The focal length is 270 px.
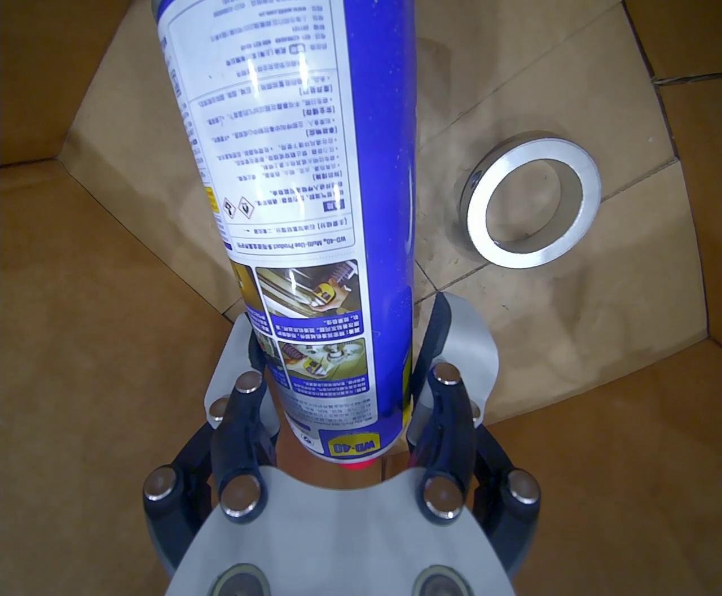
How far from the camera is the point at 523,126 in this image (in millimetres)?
101

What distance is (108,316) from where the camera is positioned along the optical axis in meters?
0.117

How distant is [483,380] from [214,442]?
0.078 m

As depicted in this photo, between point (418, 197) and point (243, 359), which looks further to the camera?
point (418, 197)

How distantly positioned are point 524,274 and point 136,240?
206 mm

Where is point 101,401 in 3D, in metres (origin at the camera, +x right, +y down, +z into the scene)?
(-0.096, 0.039, 0.100)

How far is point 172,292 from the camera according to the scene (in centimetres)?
14.9

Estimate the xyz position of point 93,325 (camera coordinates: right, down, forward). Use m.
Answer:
(-0.109, 0.011, 0.110)

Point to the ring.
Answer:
(584, 198)

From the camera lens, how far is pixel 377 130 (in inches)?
2.23

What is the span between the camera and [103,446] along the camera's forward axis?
94 mm

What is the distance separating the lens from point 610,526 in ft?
0.380

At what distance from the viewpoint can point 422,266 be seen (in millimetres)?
137

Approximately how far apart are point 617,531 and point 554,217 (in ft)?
0.485

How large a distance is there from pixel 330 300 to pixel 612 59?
135 mm

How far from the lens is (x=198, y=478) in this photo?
7.6 centimetres

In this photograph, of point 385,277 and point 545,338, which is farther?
point 545,338

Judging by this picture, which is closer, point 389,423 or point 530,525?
point 530,525
